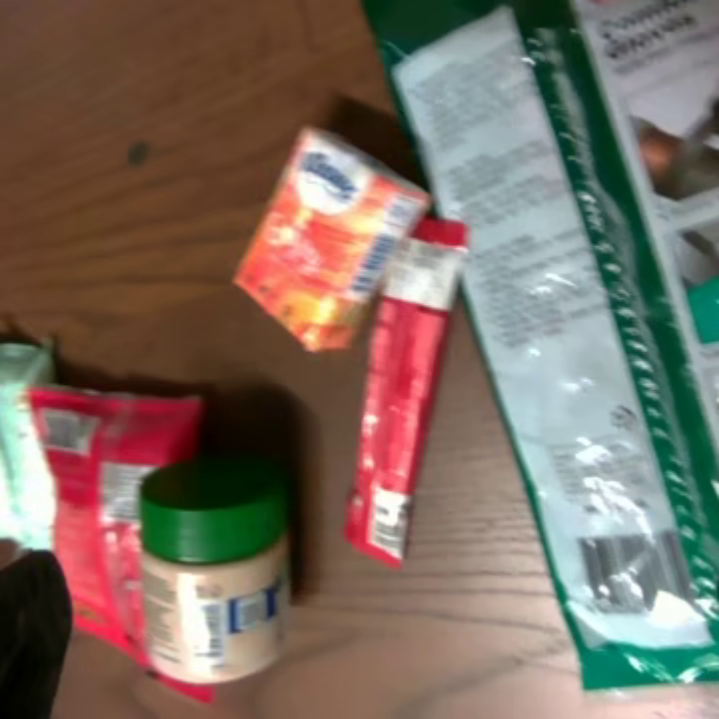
Operator: If the green-lidded jar were mistakenly moved to exactly where the barcode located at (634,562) is, would it shift to the left or right?
Robot: right
Operator: To guide a person at the camera from the barcode to the green-lidded jar, do I say go right or left?
Robot: left
